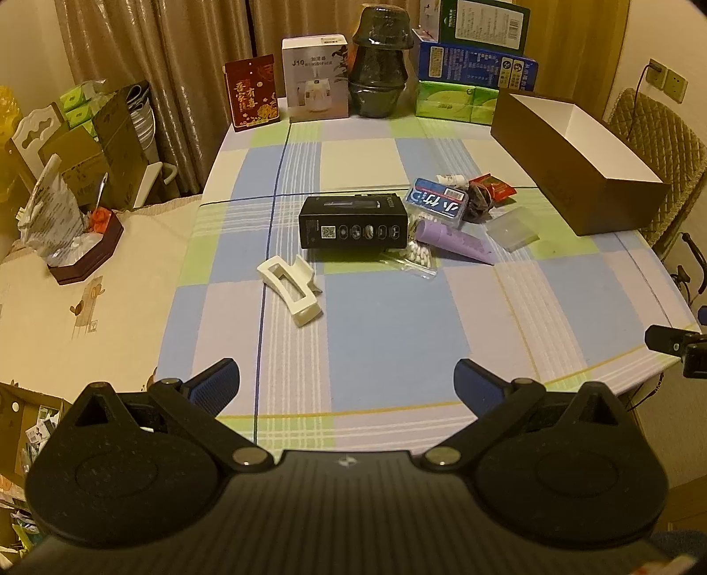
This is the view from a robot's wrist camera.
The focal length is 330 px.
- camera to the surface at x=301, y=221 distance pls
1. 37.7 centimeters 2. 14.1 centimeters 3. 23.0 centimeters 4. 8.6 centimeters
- 1
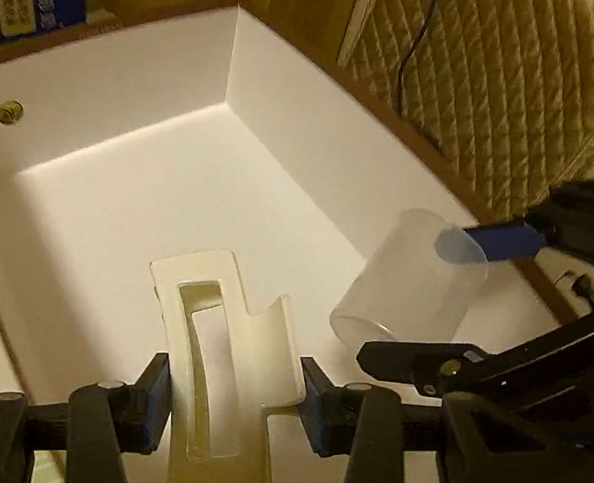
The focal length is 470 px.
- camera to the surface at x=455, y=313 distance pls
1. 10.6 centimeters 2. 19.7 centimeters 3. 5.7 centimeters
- 2
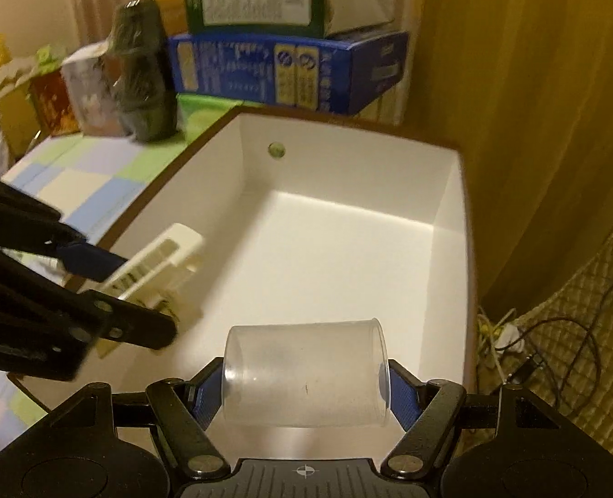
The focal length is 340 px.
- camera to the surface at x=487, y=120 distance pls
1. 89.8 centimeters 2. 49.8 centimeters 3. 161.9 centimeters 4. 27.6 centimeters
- 2
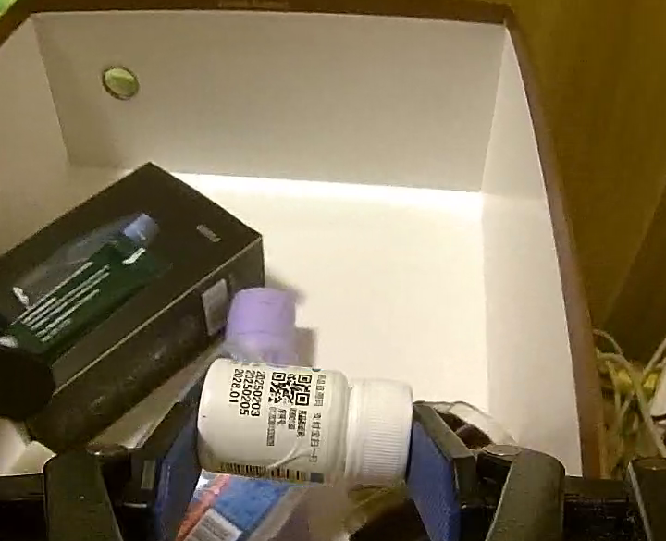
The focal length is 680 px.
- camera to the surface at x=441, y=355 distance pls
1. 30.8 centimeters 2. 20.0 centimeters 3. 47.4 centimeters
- 1
